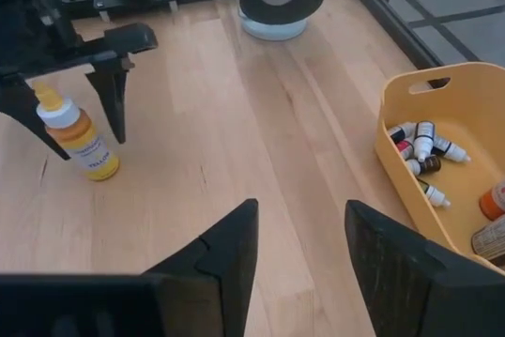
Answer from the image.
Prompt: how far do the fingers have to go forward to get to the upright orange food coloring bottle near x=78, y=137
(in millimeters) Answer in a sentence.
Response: For the fingertips to be even with the upright orange food coloring bottle near x=78, y=137, the arm must advance 164 mm.

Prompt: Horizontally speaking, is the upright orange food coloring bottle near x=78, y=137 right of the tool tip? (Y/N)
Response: N

